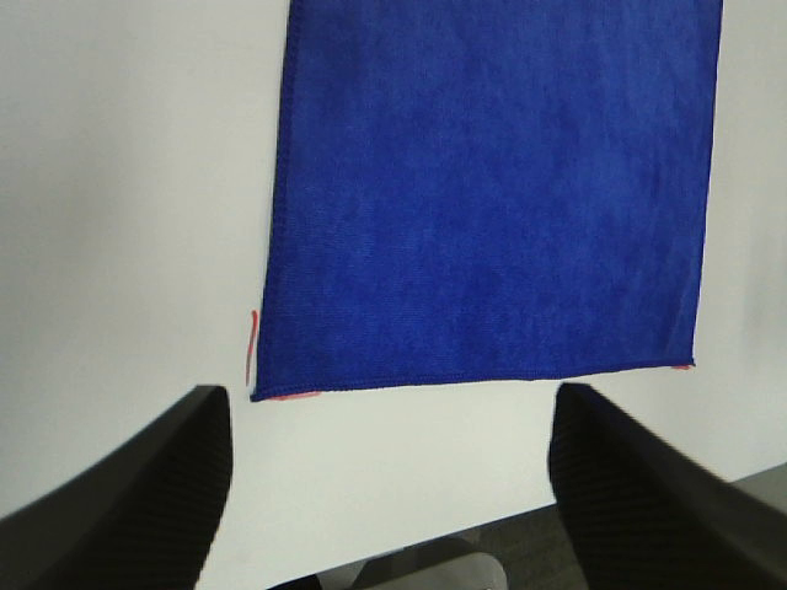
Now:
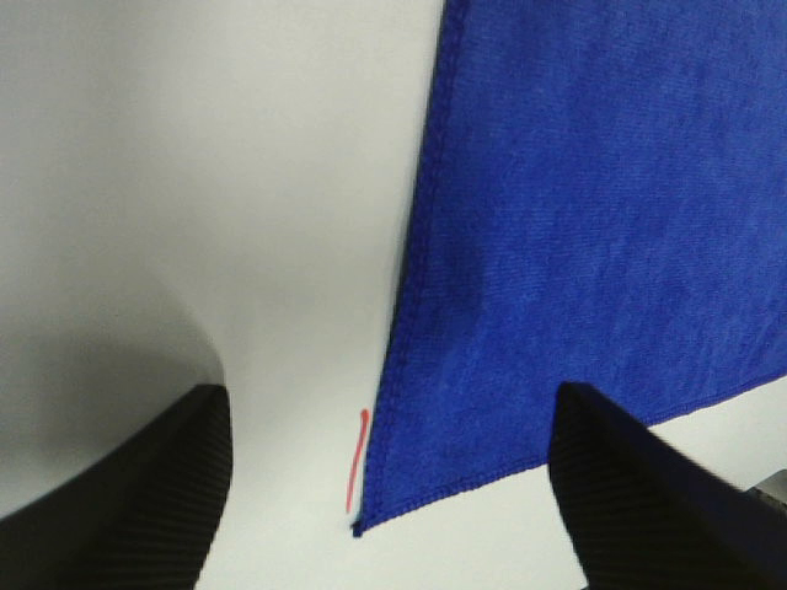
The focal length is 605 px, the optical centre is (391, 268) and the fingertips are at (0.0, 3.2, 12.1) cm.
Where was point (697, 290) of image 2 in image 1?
[509, 277]
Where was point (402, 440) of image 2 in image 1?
[282, 337]
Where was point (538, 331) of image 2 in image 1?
[375, 280]
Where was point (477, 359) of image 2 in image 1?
[332, 291]
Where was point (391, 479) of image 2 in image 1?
[276, 365]
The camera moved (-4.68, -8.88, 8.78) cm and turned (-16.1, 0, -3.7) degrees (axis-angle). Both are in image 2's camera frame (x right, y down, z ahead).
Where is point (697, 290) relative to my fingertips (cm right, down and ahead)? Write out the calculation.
Match in image 1: (509, 277)
Lens distortion: small
With the camera's turn undone = (509, 277) rotated by (16.1, 0, 3.7) degrees = (518, 111)
Disparity in x = 518 − 697 = -179 px
Pixels from centre = 518 − 391 = 127 px
Depth = (focal length × move right − pixels from centre × move ahead) / disparity = (605 × (-4.68) − 127 × 8.78) / (-179) = (-2831.4 − 1115.06) / (-179) = -3946.46 / (-179) = 22.0 cm
Right of the camera = (x − centre x) × depth / focal length = (697 − 391) × 22.0 / 605 = 11.1 cm
Down from the camera = (y − centre y) × depth / focal length = (290 − 268) × 22.0 / 605 = 0.8 cm
Offset = (right, down, depth) − fingertips = (11.1, 0.8, 22.0) − (0.0, 3.2, 12.1) = (11.1, -2.4, 9.9) cm
Would the fingertips close on that exact spot? no
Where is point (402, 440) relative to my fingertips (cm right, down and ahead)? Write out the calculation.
Match in image 1: (282, 337)
Lens distortion: small
With the camera's turn undone = (282, 337) rotated by (16.1, 0, 3.7) degrees = (282, 159)
Disparity in y = 159 − 440 = -281 px
Pixels from centre = 159 − 268 = -109 px
Depth = (focal length × move down − pixels from centre × move ahead) / disparity = (605 × (-8.88) − (-109) × 8.78) / (-281) = (-5372.4 − (-957.02)) / (-281) = -4415.38 / (-281) = 15.7 cm
Right of the camera = (x − centre x) × depth / focal length = (402 − 391) × 15.7 / 605 = 0.3 cm
Down from the camera = (y − centre y) × depth / focal length = (440 − 268) × 15.7 / 605 = 4.5 cm
Offset = (right, down, depth) − fingertips = (0.3, 4.5, 15.7) − (0.0, 3.2, 12.1) = (0.3, 1.3, 3.6) cm
Would the fingertips close on that exact spot? no
